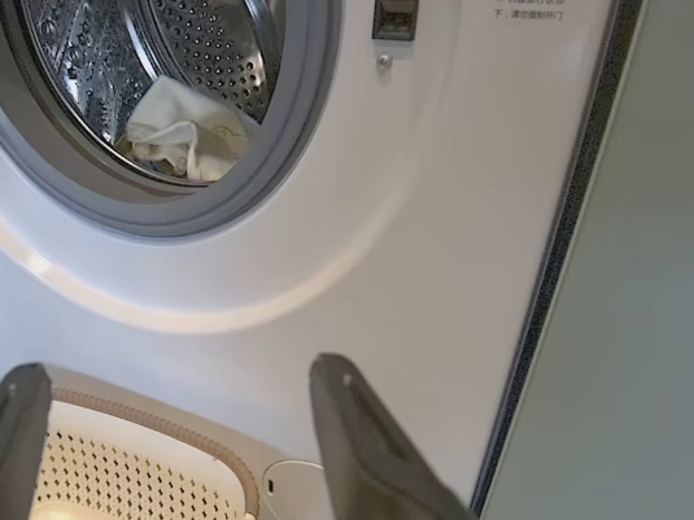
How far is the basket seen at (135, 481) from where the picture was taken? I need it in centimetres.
57.1 cm
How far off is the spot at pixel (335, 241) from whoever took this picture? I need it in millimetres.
430 mm
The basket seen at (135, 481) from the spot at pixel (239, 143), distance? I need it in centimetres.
33.7 cm
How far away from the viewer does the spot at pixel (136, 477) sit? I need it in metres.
0.569 m
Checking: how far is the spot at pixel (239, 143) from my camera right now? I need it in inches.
23.2 in
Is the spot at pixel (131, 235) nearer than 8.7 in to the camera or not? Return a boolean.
False
